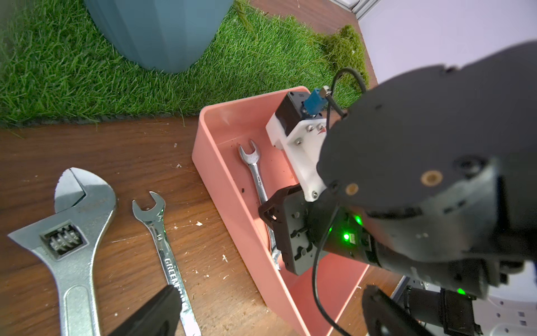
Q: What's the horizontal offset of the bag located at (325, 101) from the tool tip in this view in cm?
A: bag not found
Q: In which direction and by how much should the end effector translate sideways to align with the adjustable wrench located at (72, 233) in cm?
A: 16.3 cm left
